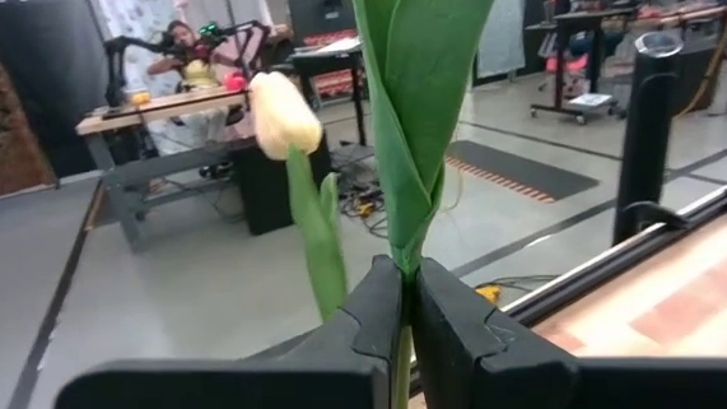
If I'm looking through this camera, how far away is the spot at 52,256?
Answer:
2.72 metres
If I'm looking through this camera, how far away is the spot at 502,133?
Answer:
3.89 metres
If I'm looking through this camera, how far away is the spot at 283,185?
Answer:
2.58 metres
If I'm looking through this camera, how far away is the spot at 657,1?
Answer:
3.99 metres
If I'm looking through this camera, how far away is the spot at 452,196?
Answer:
2.78 metres
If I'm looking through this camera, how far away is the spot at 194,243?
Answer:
2.63 metres
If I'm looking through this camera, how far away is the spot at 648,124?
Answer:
1.33 metres
